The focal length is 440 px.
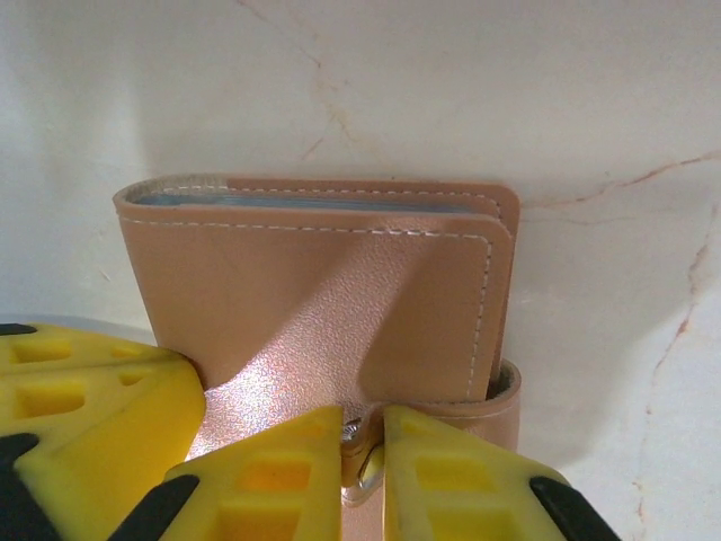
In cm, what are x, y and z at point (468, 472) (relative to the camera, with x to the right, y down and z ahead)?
(1.8, 3.3, 7.1)

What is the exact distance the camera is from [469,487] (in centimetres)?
7.2

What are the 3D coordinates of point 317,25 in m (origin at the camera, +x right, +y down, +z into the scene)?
(-0.007, -0.043, 0.077)

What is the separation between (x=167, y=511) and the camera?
0.183 ft

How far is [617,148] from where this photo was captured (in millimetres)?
77

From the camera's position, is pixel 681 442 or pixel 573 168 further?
pixel 681 442

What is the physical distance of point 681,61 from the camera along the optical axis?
0.07 meters

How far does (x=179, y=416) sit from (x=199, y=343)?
16 mm

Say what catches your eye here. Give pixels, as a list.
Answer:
- credit cards (316, 201)

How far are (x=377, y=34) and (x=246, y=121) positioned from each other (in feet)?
0.10

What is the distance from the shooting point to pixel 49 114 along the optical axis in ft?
0.31

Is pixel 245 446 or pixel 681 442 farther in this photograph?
pixel 681 442

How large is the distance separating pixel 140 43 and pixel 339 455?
0.274 ft

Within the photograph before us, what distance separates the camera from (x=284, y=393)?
95 mm

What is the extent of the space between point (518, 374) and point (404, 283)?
1.49 inches

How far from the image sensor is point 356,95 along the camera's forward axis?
81 mm

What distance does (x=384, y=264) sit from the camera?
7.6cm
